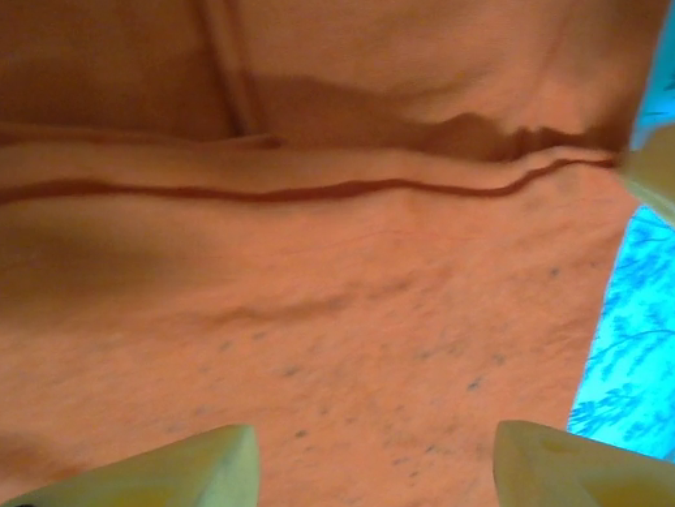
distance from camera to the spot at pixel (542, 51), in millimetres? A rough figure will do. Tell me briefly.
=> Approximately 153 mm.
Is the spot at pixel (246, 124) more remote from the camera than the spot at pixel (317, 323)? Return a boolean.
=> false
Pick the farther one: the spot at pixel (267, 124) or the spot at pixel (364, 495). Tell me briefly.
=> The spot at pixel (364, 495) is deeper.
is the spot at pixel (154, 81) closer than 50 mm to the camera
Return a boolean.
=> false
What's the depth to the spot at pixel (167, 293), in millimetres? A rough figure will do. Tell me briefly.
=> I'd estimate 119 mm.
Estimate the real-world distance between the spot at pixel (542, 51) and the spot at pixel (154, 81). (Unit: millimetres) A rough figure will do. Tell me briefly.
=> About 115 mm apart.
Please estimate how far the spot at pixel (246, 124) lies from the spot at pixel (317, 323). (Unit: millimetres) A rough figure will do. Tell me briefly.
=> That's roughly 59 mm.
